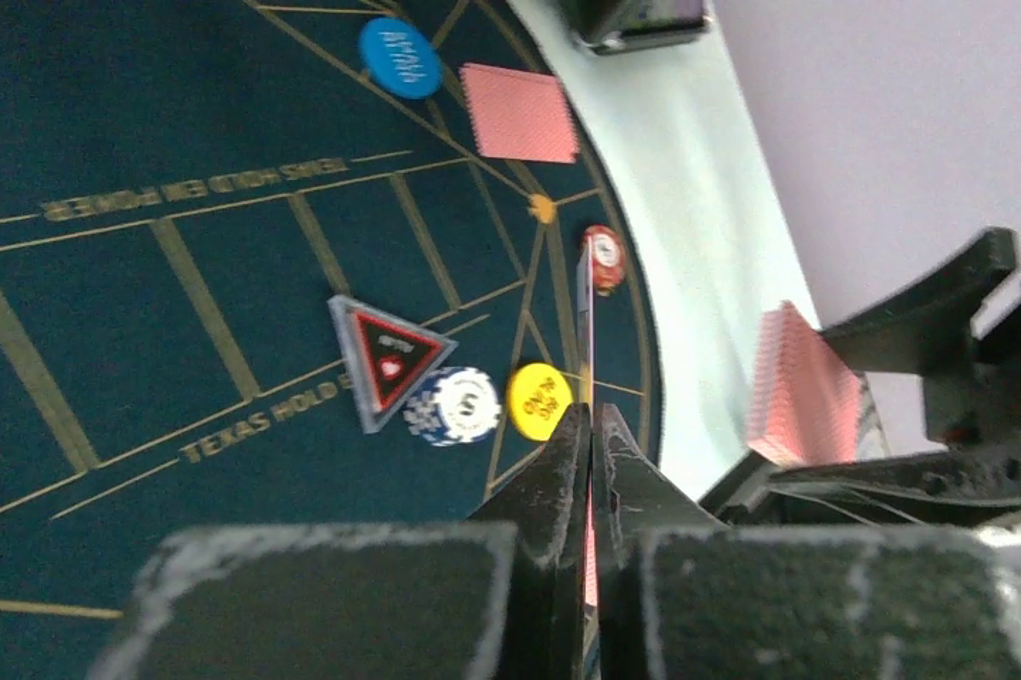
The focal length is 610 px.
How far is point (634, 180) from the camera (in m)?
0.54
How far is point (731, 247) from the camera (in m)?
0.65
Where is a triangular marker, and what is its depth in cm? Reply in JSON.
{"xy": [394, 350], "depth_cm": 32.3}
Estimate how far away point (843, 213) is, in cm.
79.2
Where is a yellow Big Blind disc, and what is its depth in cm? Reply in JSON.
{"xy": [536, 397], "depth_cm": 39.2}
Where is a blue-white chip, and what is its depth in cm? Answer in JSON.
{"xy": [453, 407], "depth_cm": 31.4}
